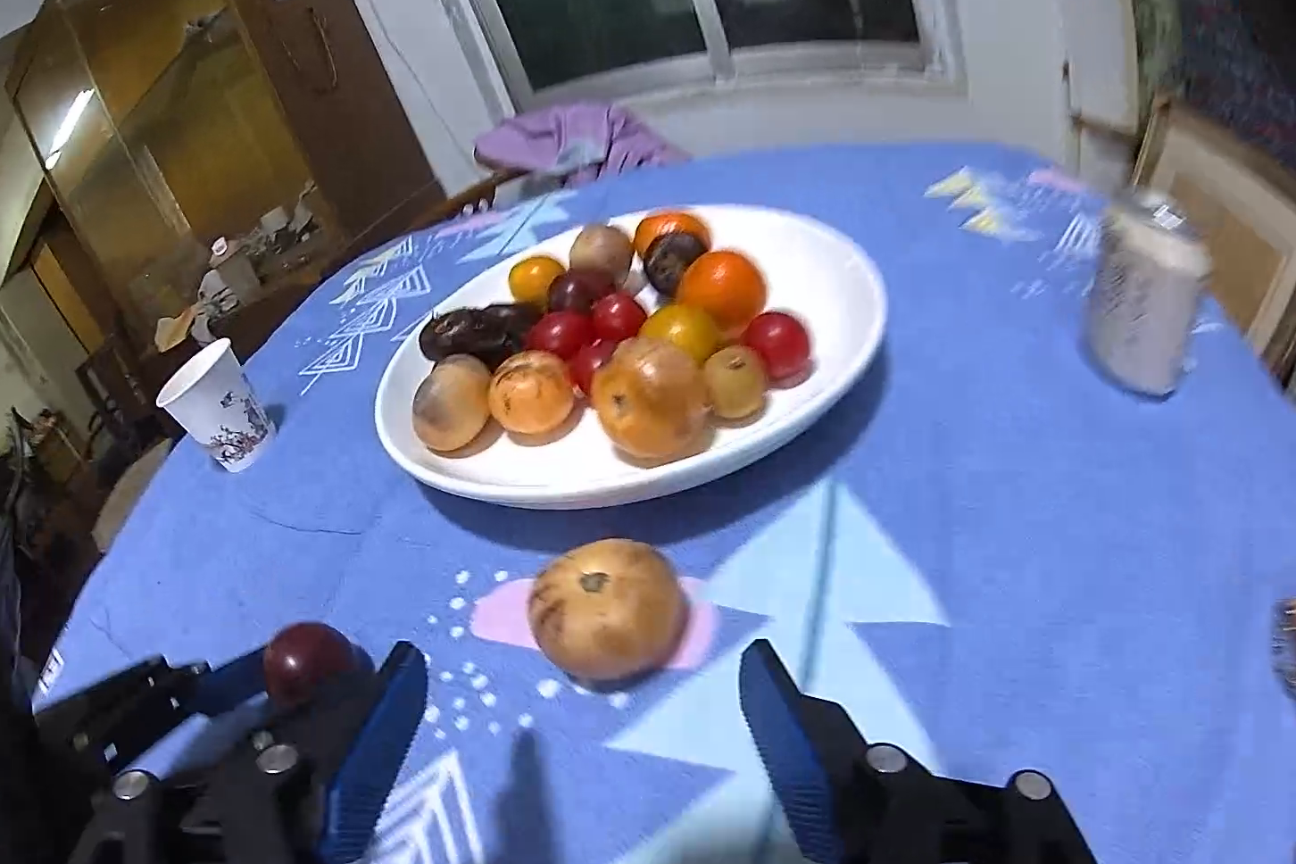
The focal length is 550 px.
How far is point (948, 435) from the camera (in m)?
0.189
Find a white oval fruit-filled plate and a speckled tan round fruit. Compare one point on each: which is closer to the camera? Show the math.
White oval fruit-filled plate: at (841, 381), depth ≈ 17.3 cm
Speckled tan round fruit: at (608, 609), depth ≈ 15.2 cm
Comparison: 15.2 < 17.3
Closer to the camera: speckled tan round fruit
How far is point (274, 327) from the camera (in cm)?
109.9
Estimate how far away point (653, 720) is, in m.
0.159
